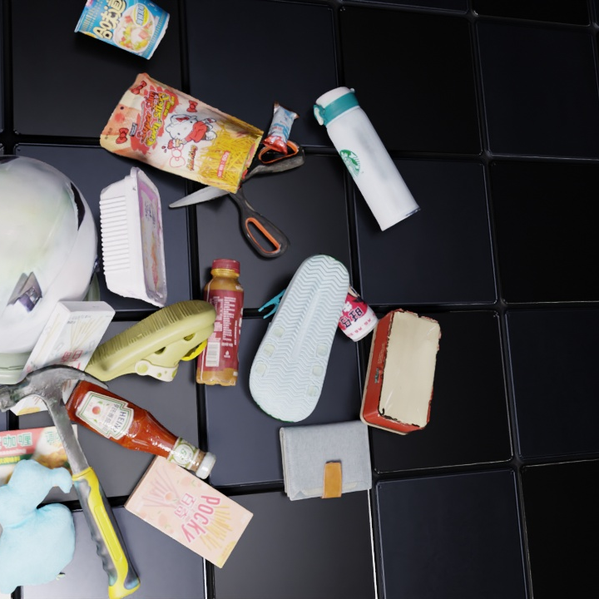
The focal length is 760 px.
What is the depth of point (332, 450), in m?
1.078
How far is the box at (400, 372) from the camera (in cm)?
111.7
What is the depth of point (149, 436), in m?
0.973
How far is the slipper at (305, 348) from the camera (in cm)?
108.9
